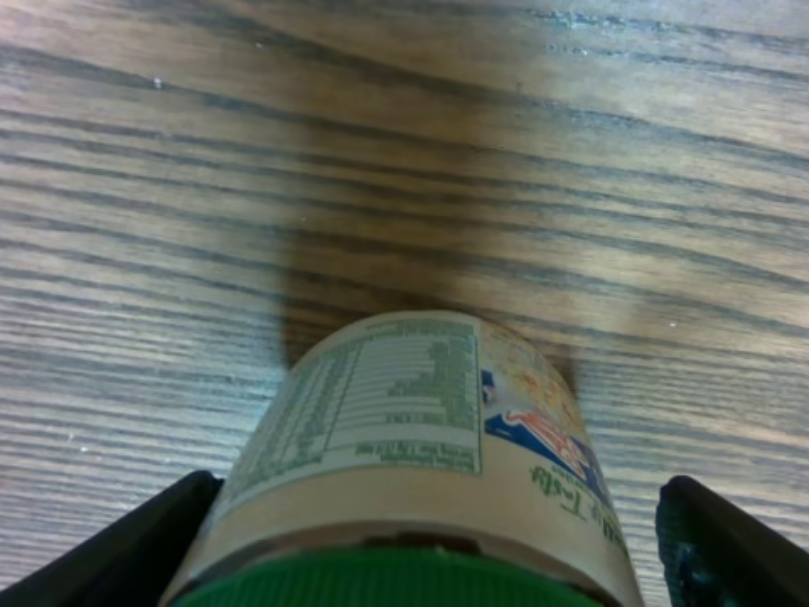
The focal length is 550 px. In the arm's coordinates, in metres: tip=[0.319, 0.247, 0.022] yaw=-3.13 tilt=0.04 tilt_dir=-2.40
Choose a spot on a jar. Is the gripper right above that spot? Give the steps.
Jar: at (412, 440)
Spot straight below the gripper: (453, 407)
Error right in the picture ≈ -0.007 m
Error up in the picture ≈ 0.024 m, ignoring height (the point only appears below the landing spot because of the viewpoint)
Picture right, in the arm's axes = (cos(yaw), sin(yaw)) = (cos(-3.13), sin(-3.13)) = (-1.000, -0.012)
Picture up, in the arm's axes = (-sin(yaw), cos(yaw)) = (0.012, -1.000)
Move = error right × picture right + error up × picture up = -0.007 × (-1.000, -0.012) + 0.024 × (0.012, -1.000) = (0.007, -0.024) m
Goal = tip + move = (0.319, 0.247) + (0.007, -0.024) = (0.326, 0.223) m
Distance to move = √(0.007² + (-0.024)²) = 0.025 m
Lined up (within 0.02 m)? 0.025 ≥ 0.02, so no
